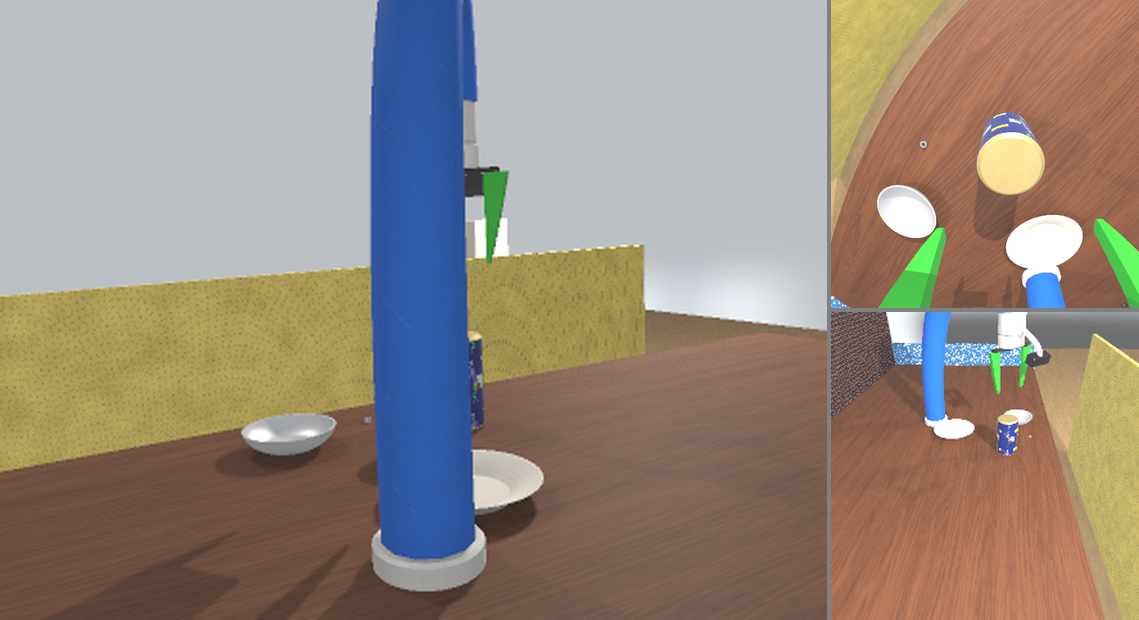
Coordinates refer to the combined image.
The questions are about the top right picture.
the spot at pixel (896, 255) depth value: 42.7 centimeters.
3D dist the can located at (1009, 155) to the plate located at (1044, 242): 27.1 centimeters.
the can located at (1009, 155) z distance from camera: 19.1 centimeters.
